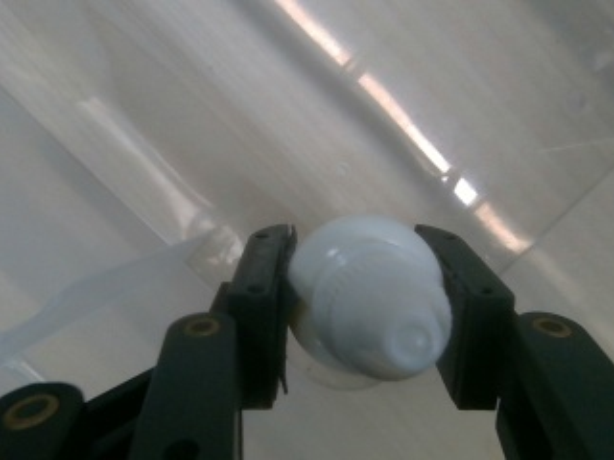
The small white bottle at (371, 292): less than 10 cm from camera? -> yes
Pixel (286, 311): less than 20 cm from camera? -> yes
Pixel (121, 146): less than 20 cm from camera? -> yes
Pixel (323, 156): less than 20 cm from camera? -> yes
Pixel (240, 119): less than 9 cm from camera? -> no
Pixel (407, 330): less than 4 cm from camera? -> no
